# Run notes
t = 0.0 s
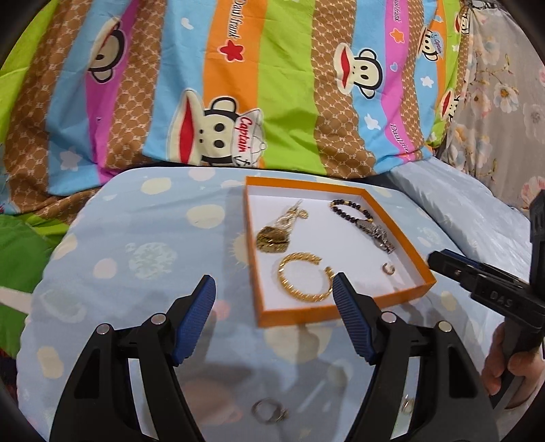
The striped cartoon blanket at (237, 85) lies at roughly thirty-nine centimetres from the camera.
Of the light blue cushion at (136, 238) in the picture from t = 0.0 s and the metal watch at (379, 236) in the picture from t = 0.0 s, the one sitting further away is the metal watch.
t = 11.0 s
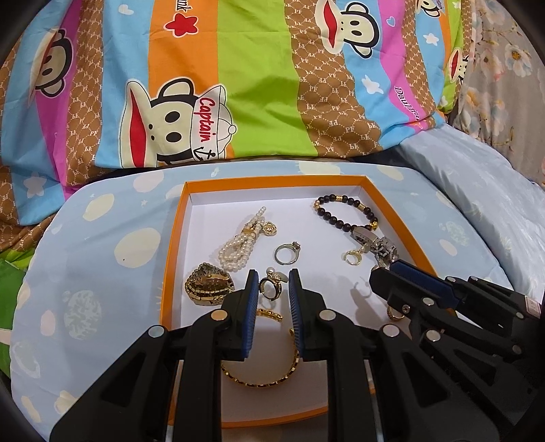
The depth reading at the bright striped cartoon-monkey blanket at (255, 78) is thirty-one centimetres.
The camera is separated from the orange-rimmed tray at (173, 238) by fifteen centimetres.
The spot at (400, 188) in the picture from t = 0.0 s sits forty-seven centimetres from the camera.
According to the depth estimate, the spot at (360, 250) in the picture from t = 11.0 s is nineteen centimetres from the camera.
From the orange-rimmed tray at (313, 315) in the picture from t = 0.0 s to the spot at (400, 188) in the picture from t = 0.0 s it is forty-six centimetres.
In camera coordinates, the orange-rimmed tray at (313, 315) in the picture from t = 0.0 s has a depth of fifteen centimetres.
